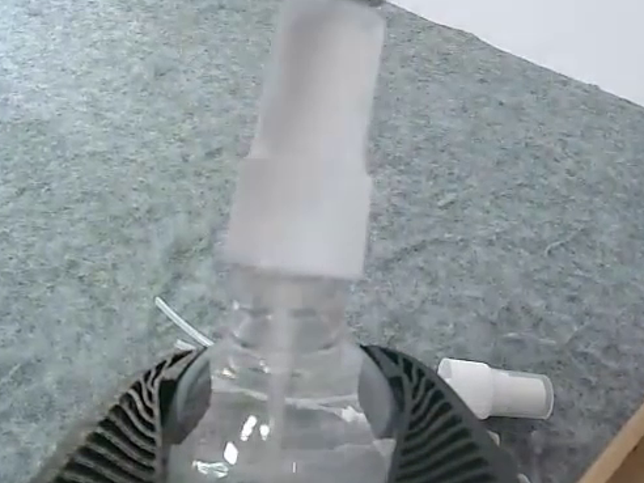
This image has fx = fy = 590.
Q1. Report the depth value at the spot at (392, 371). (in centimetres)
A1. 11.0 centimeters.

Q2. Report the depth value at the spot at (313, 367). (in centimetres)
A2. 10.6 centimeters.

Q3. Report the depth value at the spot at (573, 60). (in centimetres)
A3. 53.4 centimeters.

